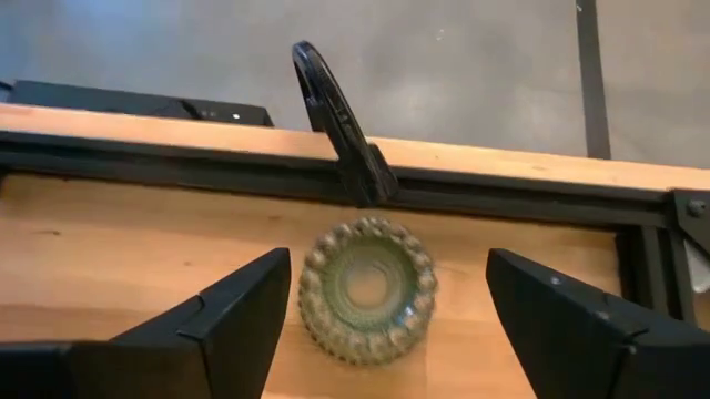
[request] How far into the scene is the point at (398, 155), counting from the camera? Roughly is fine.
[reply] Seen from the camera, the point at (398, 155) lies at a depth of 20 cm.
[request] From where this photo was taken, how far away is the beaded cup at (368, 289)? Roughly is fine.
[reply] The estimated depth of the beaded cup at (368, 289) from the camera is 18 cm.
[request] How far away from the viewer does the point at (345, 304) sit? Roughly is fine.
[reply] The point at (345, 304) lies at roughly 18 cm from the camera.
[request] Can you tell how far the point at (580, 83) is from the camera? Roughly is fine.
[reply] The point at (580, 83) is at a depth of 85 cm.
